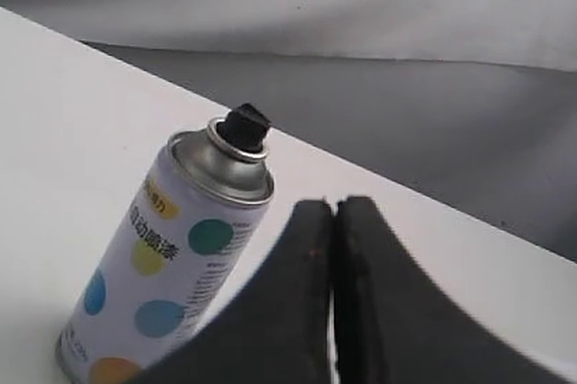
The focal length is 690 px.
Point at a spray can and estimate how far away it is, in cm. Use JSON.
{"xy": [164, 268], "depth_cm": 32.0}
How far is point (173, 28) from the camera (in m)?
0.93
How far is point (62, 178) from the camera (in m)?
0.48
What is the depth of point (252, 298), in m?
0.08
